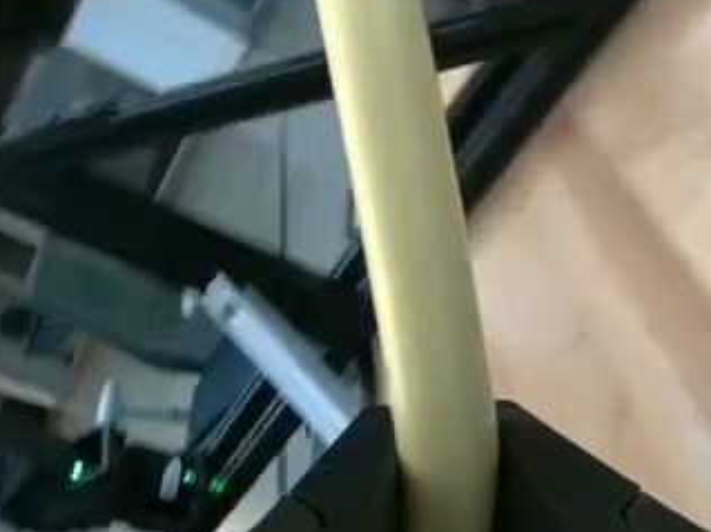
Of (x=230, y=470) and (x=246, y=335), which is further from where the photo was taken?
(x=230, y=470)

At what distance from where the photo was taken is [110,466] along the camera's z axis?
0.523 metres

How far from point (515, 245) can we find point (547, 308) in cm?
5.0

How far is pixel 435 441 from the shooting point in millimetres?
83

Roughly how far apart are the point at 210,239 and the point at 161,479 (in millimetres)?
236

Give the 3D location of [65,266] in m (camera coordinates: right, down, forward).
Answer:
(-0.774, 0.002, 1.940)

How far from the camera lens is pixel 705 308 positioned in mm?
241

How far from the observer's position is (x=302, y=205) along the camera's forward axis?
11.054ft

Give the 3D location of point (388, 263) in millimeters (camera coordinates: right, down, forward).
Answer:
(4, 0, 84)

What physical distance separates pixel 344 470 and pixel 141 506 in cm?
50.8

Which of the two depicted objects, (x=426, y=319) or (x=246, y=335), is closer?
(x=426, y=319)

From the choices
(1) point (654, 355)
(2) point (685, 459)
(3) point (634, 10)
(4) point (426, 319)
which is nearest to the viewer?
(4) point (426, 319)

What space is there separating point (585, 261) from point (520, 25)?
0.122 meters

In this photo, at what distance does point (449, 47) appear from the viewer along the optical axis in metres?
0.354

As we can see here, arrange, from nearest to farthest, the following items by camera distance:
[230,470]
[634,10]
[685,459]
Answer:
[685,459], [634,10], [230,470]

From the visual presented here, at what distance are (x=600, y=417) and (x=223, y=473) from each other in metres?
0.349

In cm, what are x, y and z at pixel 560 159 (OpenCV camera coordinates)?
(9.9, -5.1, 35.3)

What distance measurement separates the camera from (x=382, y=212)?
83 millimetres

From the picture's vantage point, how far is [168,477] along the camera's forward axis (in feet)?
1.814

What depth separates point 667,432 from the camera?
234 millimetres

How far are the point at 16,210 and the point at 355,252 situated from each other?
202 mm

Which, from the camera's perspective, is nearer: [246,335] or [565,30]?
[565,30]

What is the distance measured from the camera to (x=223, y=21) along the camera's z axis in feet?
14.270
